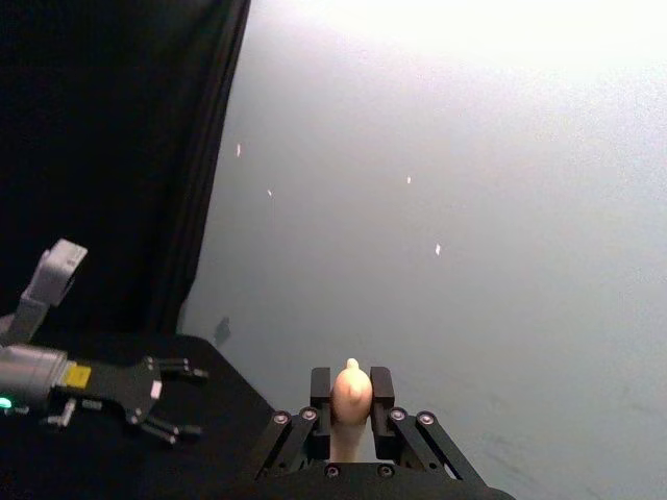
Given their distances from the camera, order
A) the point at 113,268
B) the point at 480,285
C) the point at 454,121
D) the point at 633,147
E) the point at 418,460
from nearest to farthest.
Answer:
the point at 418,460 < the point at 633,147 < the point at 480,285 < the point at 454,121 < the point at 113,268

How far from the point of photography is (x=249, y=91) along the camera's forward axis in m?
0.97

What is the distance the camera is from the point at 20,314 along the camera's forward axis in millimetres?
345

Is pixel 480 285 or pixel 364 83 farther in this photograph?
pixel 364 83

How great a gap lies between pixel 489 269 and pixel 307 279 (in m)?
0.33

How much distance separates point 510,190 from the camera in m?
0.47

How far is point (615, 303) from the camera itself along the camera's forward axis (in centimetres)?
38.2

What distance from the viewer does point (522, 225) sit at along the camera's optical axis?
45.8 cm

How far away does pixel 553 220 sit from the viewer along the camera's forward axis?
43.3cm

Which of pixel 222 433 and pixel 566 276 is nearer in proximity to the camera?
pixel 566 276

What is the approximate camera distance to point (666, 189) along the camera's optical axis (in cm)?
36.6

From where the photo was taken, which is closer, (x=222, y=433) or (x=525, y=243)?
(x=525, y=243)

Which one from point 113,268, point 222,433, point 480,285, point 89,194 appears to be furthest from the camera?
point 113,268

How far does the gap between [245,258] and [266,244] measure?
0.272 ft

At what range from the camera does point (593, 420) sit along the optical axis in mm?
382

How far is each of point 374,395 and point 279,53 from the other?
89.4 centimetres

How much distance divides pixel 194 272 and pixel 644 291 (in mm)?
937

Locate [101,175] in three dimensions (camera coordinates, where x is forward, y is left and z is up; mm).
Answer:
(914, 515, 168)

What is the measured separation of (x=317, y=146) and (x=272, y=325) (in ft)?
1.14

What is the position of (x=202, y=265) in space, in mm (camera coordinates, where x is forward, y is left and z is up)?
(1036, 325, -37)

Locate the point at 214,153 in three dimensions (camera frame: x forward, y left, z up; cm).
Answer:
(103.9, 29.7, 24.5)

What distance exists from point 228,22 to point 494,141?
32.39 inches

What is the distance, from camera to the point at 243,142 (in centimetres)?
96.3
